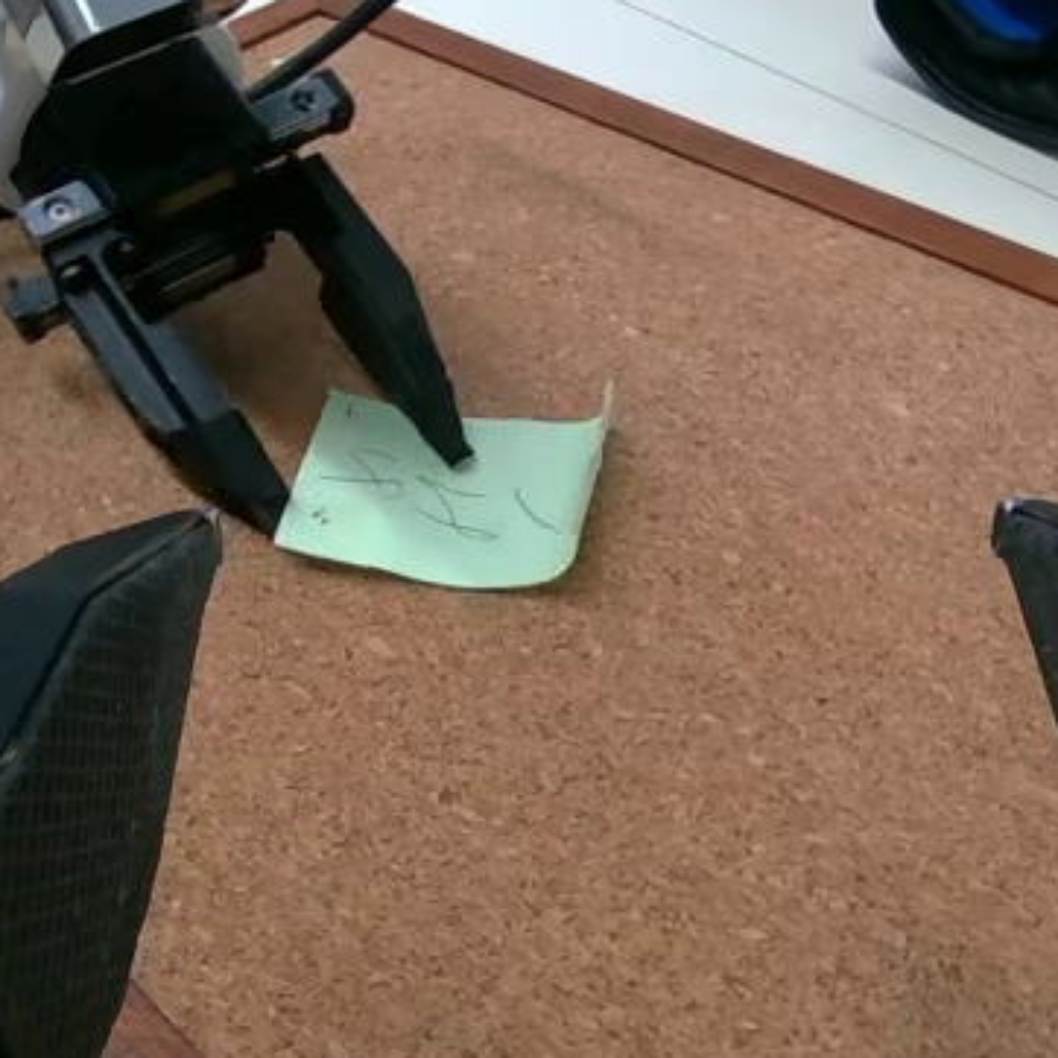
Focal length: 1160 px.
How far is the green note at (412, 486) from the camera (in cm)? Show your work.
True size ≈ 6.6 cm
Endpoints: (290, 486), (594, 486)
Apparent size = 594 − 290 = 304 px
Distance from the camera = focal length × true size / apparent size = 1160 × 6.6 / 304 = 25.2 cm
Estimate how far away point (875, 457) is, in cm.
25.8
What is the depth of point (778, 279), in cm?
30.5
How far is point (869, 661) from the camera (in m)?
0.219
